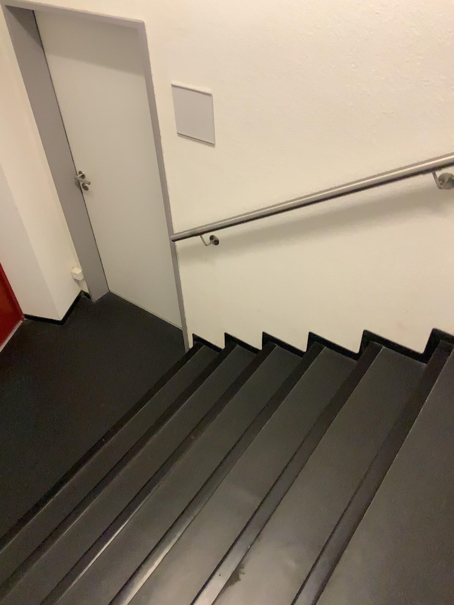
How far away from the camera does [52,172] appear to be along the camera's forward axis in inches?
123

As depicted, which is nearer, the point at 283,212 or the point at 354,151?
the point at 354,151

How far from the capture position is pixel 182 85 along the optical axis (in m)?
2.08

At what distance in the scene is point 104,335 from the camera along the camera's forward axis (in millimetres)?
3545

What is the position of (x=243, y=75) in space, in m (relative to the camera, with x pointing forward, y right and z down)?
(1.88, 0.07, -0.83)

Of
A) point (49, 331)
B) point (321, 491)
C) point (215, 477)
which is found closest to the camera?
point (321, 491)

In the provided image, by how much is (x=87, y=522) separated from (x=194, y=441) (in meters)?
0.57

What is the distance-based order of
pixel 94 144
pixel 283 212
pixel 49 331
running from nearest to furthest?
pixel 283 212, pixel 94 144, pixel 49 331

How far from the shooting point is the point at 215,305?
2.88 m

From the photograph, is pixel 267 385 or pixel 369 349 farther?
pixel 267 385

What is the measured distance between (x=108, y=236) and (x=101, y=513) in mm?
1851

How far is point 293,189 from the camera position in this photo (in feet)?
6.75

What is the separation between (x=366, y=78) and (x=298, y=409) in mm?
1370

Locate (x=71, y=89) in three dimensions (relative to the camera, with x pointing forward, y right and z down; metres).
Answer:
(2.76, -0.85, -1.13)

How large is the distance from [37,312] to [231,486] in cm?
222

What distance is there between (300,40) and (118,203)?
1.74 m

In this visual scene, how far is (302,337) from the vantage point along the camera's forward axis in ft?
8.44

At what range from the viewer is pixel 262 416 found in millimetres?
2301

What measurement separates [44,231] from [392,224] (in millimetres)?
2252

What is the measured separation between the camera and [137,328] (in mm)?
3572

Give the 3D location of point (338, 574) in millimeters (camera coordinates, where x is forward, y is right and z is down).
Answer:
(1422, 318, 789)

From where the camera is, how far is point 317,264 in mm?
2229

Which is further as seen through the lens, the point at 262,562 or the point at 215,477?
the point at 215,477
